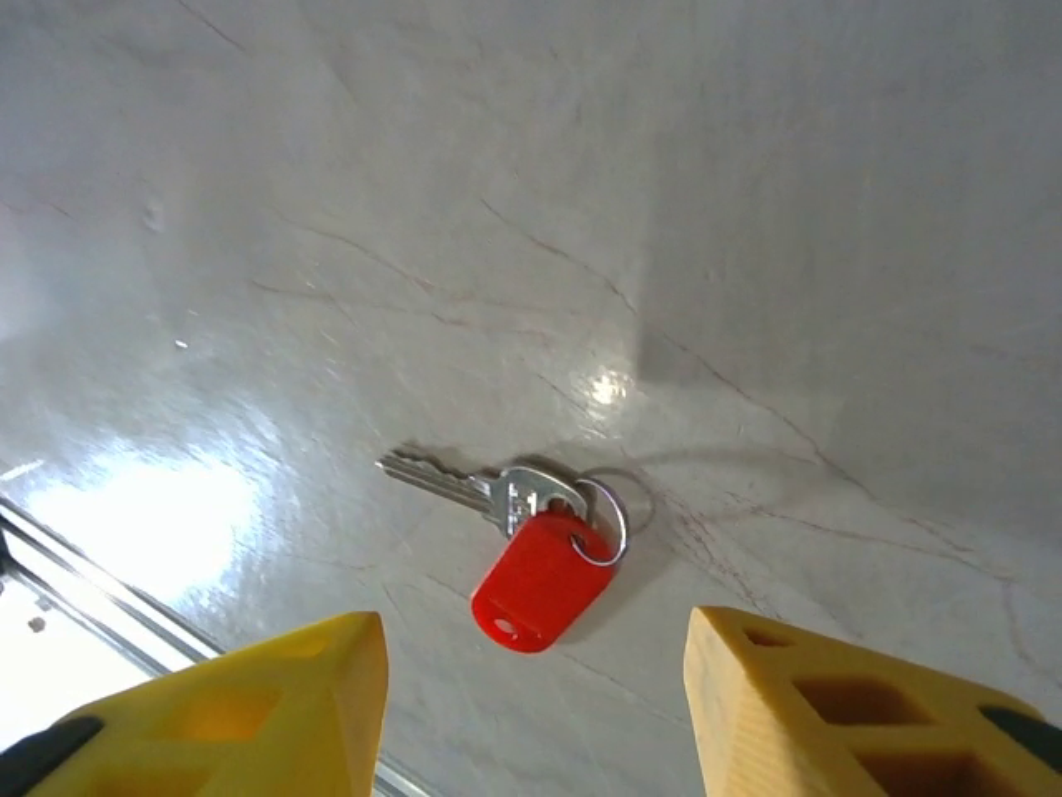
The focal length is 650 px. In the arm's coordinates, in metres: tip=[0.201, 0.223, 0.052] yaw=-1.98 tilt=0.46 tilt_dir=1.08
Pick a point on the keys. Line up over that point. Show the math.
Keys: pixel (535, 575)
Spot straight below the gripper: (630, 497)
Offset right in the image ≈ -0.019 m
Offset up in the image ≈ -0.022 m
Image right, in the arm's axes = (cos(yaw), sin(yaw)) = (cos(-1.98), sin(-1.98)) = (-0.398, -0.917)
Image up, in the arm's axes = (-sin(yaw), cos(yaw)) = (0.917, -0.398)
Move = offset right × image right + offset up × image up = -0.019 × (-0.398, -0.917) + (-0.022) × (0.917, -0.398) = (-0.013, 0.026) m
Target = tip + move = (0.201, 0.223) + (-0.013, 0.026) = (0.188, 0.249) m
Length of the move = √((-0.013)² + 0.026²) = 0.029 m
Lined up before moving (within 0.02 m)? 0.029 ≥ 0.02, so no
